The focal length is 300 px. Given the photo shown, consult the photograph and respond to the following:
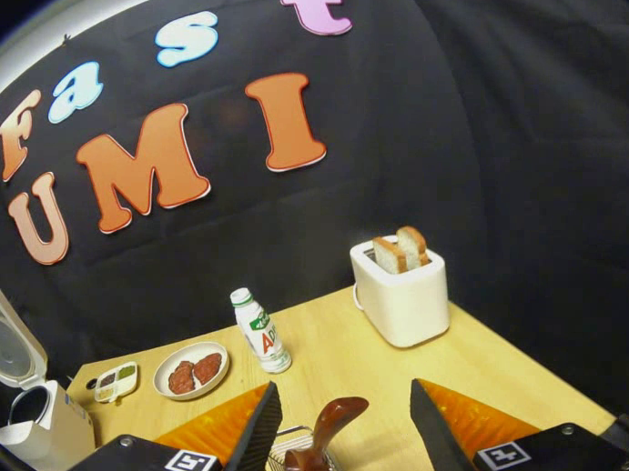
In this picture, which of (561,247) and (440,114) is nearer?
(561,247)

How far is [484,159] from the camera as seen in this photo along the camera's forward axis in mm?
750

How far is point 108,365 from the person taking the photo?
2.214ft

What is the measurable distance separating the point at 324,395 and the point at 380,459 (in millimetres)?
169

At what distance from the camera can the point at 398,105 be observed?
74.4 cm

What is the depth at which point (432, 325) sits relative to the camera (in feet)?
1.418

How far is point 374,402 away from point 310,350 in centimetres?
20.5

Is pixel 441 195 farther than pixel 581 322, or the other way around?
pixel 441 195

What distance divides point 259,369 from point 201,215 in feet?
1.497

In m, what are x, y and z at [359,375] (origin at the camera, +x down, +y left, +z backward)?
(0.261, -0.071, -0.431)

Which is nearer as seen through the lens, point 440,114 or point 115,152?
point 115,152

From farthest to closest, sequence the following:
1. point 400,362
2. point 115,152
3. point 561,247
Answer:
point 115,152 > point 561,247 > point 400,362

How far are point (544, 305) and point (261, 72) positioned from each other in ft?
3.469

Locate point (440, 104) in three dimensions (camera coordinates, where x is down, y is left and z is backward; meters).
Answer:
(-0.467, -0.371, -0.757)

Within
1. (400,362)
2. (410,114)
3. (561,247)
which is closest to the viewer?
(400,362)

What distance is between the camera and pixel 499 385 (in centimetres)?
29.8

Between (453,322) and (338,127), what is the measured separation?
0.604m

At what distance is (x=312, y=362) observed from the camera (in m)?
0.501

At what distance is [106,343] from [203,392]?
0.638m

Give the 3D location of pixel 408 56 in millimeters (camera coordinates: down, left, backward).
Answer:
(-632, -268, -708)

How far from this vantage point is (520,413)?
0.773 feet

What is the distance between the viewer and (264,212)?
2.486 ft

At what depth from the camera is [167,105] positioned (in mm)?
641
